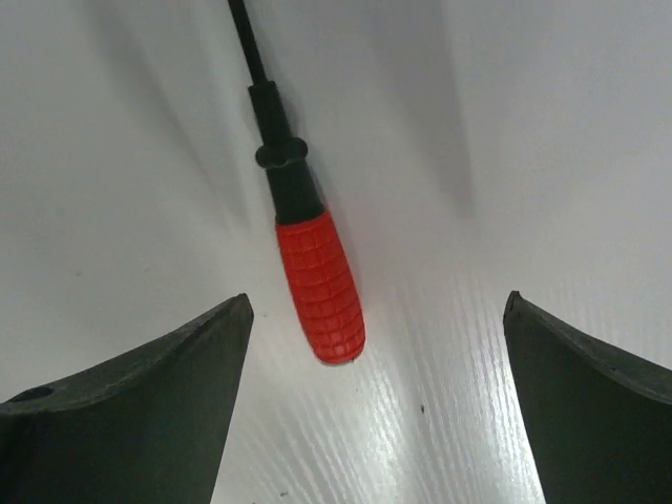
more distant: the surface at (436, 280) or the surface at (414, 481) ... surface at (414, 481)
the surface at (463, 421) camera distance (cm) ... 21
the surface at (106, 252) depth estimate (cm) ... 17
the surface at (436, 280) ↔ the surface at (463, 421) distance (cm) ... 8
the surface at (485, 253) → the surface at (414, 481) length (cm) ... 13
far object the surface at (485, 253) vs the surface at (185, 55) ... surface at (485, 253)
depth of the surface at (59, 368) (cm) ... 20
